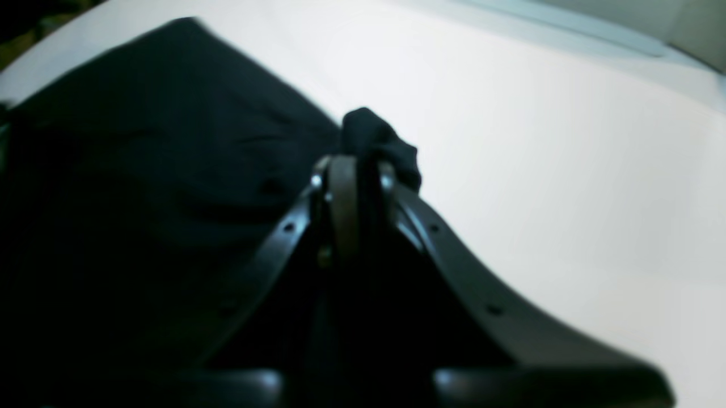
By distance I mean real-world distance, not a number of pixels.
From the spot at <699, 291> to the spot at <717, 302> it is 14 mm.
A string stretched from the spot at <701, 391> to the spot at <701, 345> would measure 34 mm.
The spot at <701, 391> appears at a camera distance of 207 mm.
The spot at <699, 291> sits 246 mm from the camera.
